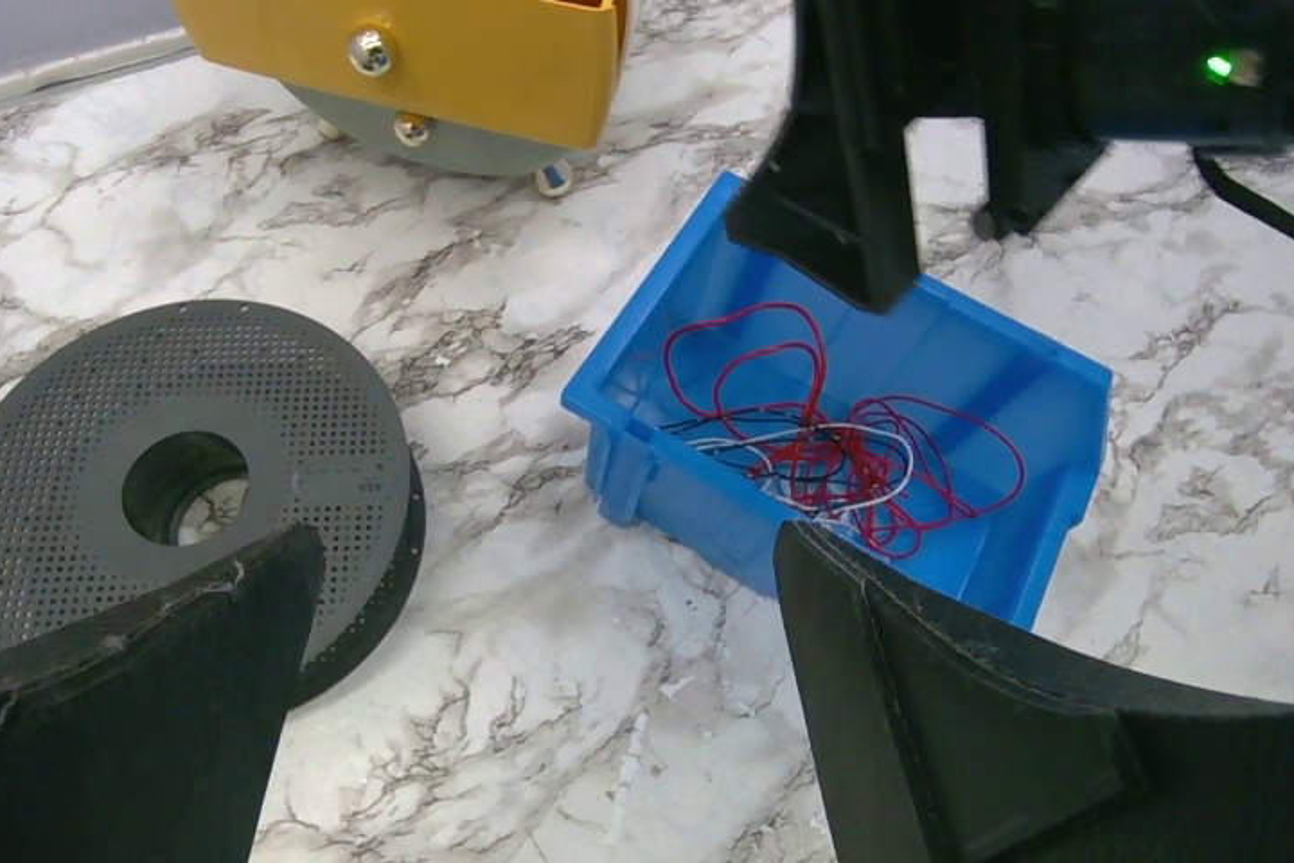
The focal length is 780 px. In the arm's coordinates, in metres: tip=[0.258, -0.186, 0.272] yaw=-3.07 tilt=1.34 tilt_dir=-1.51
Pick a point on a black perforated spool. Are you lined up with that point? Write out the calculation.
Black perforated spool: pixel (209, 391)
Going straight down, the gripper lands at: (534, 717)
Gap right in the image ~ -0.159 m
Gap up in the image ~ 0.137 m
Image right, in the arm's axes = (cos(yaw), sin(yaw)) = (cos(-3.07), sin(-3.07)) = (-0.997, -0.072)
Image up, in the arm's axes = (-sin(yaw), cos(yaw)) = (0.072, -0.997)
Move = gap right * image right + gap up * image up = -0.159 * (-0.997, -0.072) + 0.137 * (0.072, -0.997) = (0.168, -0.125) m
Target = tip + move = (0.258, -0.186) + (0.168, -0.125) = (0.426, -0.311) m
Distance to move = sqrt(0.168**2 + (-0.125)**2) = 0.209 m
Lined up (within 0.02 m)? 0.209 >= 0.02, so no
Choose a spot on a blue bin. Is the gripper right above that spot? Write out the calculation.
Blue bin: pixel (944, 351)
Going straight down, the gripper lands at: (534, 717)
Gap right in the image ~ 0.196 m
Gap up in the image ~ 0.160 m
Image right, in the arm's axes = (cos(yaw), sin(yaw)) = (cos(-3.07), sin(-3.07)) = (-0.997, -0.072)
Image up, in the arm's axes = (-sin(yaw), cos(yaw)) = (0.072, -0.997)
Move = gap right * image right + gap up * image up = 0.196 * (-0.997, -0.072) + 0.160 * (0.072, -0.997) = (-0.184, -0.174) m
Target = tip + move = (0.258, -0.186) + (-0.184, -0.174) = (0.074, -0.360) m
Distance to move = sqrt((-0.184)**2 + (-0.174)**2) = 0.253 m
Lined up (within 0.02 m)? 0.253 >= 0.02, so no
